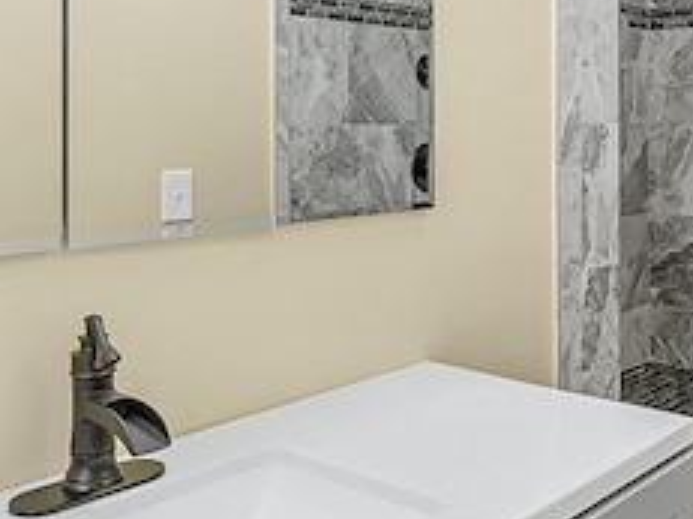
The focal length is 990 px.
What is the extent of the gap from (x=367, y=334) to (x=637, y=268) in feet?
5.95

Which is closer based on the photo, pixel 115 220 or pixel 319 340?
pixel 115 220

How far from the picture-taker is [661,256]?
127 inches

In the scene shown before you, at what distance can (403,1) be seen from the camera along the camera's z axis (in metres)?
1.66

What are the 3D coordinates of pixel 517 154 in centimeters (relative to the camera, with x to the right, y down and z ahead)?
(34, -20, 190)

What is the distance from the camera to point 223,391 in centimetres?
146

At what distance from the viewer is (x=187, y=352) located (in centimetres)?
142

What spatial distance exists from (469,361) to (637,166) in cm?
163

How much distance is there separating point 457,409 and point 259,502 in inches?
13.5

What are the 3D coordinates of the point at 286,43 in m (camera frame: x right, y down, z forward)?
(-0.08, -0.33, 1.51)

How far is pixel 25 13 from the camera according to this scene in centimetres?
122

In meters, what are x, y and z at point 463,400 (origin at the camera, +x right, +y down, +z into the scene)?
(0.18, 0.22, 1.52)

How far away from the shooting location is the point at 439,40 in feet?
5.68

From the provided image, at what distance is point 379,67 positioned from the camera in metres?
1.64

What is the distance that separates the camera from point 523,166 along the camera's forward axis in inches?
75.3

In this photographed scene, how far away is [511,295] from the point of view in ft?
6.25

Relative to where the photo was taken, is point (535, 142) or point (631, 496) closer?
point (631, 496)

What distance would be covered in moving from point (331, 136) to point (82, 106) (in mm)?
424

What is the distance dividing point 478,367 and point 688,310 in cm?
158

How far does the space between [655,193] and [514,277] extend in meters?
1.50

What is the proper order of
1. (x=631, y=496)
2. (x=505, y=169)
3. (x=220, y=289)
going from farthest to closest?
(x=505, y=169), (x=220, y=289), (x=631, y=496)

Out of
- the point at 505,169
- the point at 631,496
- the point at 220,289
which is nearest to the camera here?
the point at 631,496

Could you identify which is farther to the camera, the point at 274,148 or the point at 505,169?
the point at 505,169
